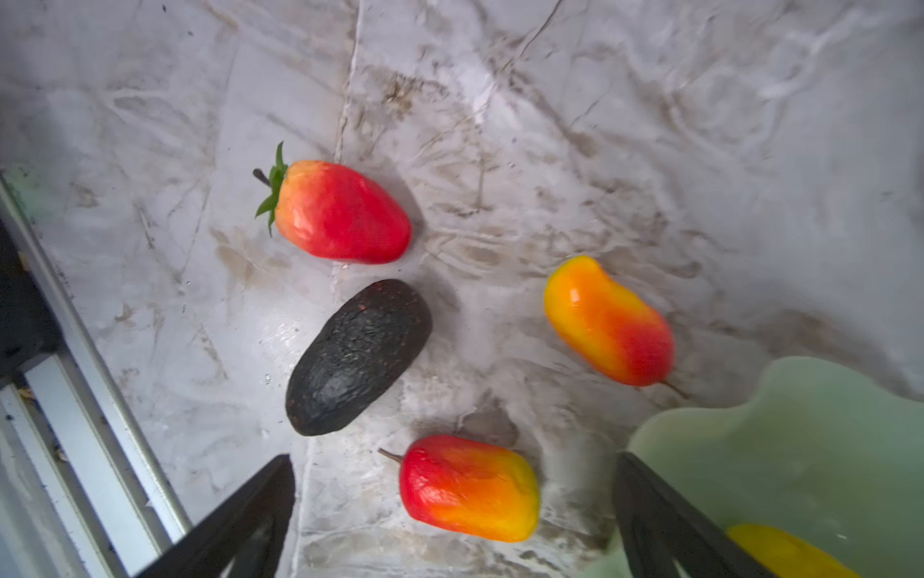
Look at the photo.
Does the red-orange-yellow oval fruit near (604,321) measure less than 0.9 inches from side to side?
No.

For this photo, is the dark oblong fruit near (367,344) or the mint-green fruit bowl near (806,462) closer to the camera?
Between the dark oblong fruit near (367,344) and the mint-green fruit bowl near (806,462), the one closer to the camera is the dark oblong fruit.

Give the depth of the red-orange-yellow oval fruit near (604,321) relative to the camera. Use inches.
From the look of it, the red-orange-yellow oval fruit near (604,321) is 6.7 inches from the camera.

More than 1 inch wide: is that true of the dark oblong fruit near (367,344)?
Yes.

